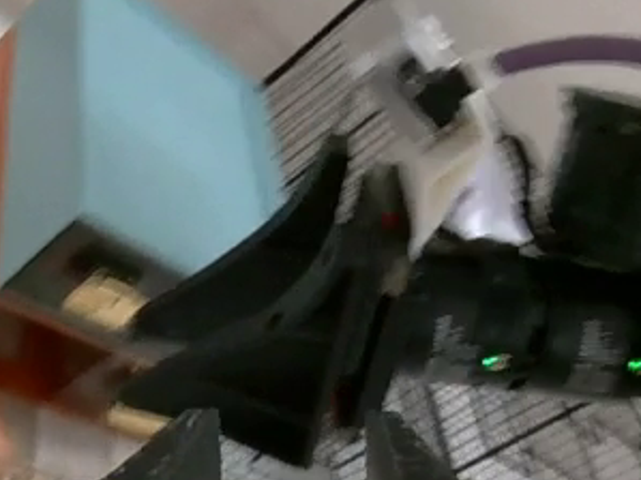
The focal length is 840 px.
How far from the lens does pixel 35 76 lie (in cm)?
49.5

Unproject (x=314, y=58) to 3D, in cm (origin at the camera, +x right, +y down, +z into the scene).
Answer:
(-0.6, -15.3, 73.9)

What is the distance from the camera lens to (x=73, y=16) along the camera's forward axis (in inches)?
19.45

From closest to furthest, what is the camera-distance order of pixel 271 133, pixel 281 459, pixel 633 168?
1. pixel 633 168
2. pixel 281 459
3. pixel 271 133

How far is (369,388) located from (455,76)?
0.113 metres

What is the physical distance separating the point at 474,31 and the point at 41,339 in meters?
0.506

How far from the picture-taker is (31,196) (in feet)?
1.395

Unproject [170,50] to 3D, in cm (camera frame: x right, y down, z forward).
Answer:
(-9.7, -12.0, 55.6)

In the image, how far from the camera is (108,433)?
0.520 meters

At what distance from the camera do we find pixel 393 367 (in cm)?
30.1

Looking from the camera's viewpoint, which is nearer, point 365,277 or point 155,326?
point 365,277

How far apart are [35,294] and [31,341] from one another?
0.173ft

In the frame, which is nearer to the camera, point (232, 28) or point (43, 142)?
point (43, 142)

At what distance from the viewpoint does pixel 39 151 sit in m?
0.445

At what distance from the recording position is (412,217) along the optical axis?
284mm

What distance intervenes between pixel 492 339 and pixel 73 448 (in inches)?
11.55

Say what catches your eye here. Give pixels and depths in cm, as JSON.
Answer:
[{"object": "teal box", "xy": [131, 131], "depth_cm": 45.8}]

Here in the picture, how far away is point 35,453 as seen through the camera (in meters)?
0.468
